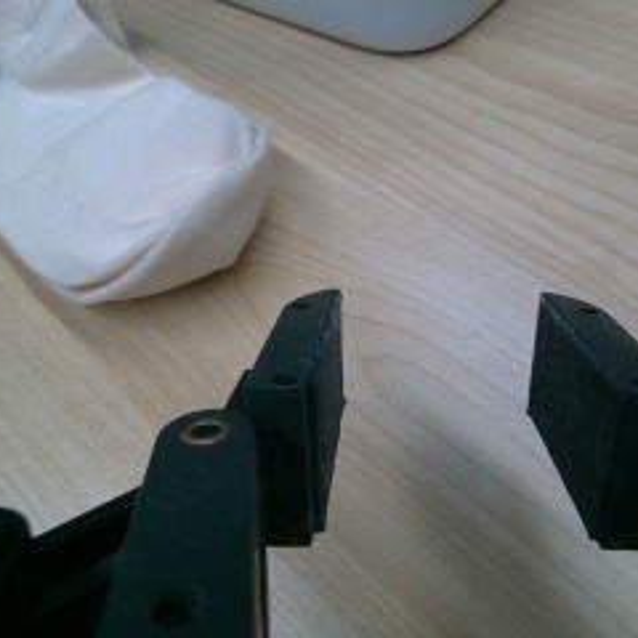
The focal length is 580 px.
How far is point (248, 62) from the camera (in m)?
0.22
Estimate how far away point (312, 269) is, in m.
0.16
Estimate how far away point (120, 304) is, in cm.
16.5
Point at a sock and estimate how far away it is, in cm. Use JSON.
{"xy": [105, 166], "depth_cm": 18.3}
